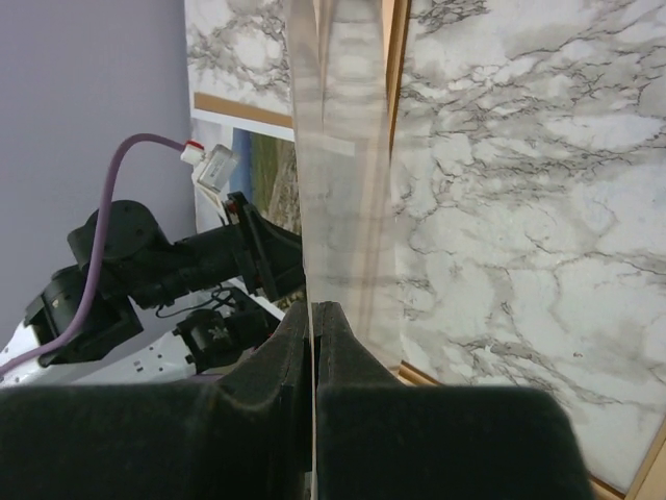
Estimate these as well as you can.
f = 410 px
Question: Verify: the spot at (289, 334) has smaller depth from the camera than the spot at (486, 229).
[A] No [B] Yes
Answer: B

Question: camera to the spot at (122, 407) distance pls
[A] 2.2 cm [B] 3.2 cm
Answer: B

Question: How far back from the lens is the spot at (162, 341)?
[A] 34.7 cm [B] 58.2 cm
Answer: B

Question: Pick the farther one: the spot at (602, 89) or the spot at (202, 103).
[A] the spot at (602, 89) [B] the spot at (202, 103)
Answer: B

